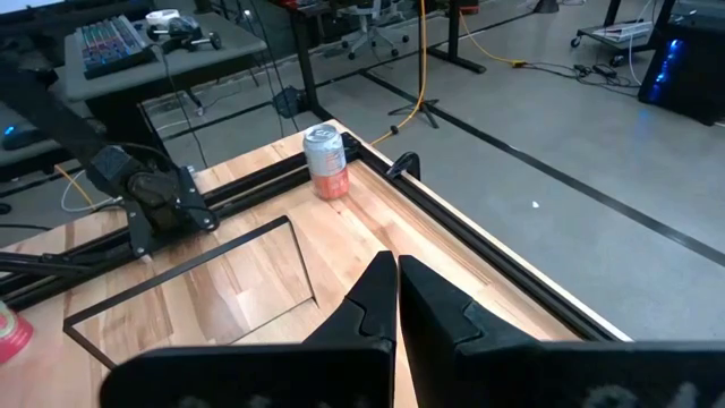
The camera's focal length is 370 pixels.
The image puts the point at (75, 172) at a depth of 2.42 metres.
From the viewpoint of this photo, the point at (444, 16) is 4.13 metres away.
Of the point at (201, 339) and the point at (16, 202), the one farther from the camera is the point at (16, 202).
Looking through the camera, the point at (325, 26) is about 3.51 metres away.
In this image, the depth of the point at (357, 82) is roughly 3.20 metres.
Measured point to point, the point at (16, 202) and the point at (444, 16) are 4.15 metres apart.
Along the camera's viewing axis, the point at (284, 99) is 2.88 metres out.
